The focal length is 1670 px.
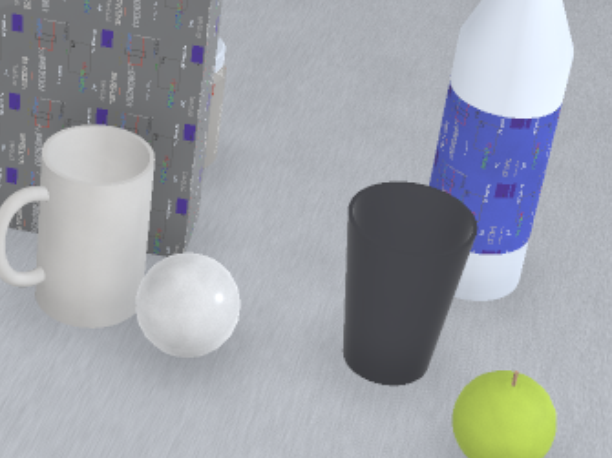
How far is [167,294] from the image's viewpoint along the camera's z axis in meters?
1.04

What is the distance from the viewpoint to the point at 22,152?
1.13 meters

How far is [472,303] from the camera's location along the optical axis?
1164mm

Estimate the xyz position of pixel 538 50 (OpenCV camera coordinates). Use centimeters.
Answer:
(14.8, -11.4, 106.0)

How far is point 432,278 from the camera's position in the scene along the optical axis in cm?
102.1

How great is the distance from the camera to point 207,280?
1.04 metres

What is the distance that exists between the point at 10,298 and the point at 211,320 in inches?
5.97

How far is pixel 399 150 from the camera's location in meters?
1.32

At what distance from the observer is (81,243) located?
3.448ft

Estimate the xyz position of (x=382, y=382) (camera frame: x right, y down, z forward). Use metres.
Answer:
(0.049, 0.099, 1.079)

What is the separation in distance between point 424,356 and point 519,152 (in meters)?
0.15

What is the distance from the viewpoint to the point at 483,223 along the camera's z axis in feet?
3.71

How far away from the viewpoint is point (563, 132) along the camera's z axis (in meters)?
1.37

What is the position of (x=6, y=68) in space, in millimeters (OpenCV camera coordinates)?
(-198, -106, 1095)

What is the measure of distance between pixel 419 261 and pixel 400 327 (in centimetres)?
5.6
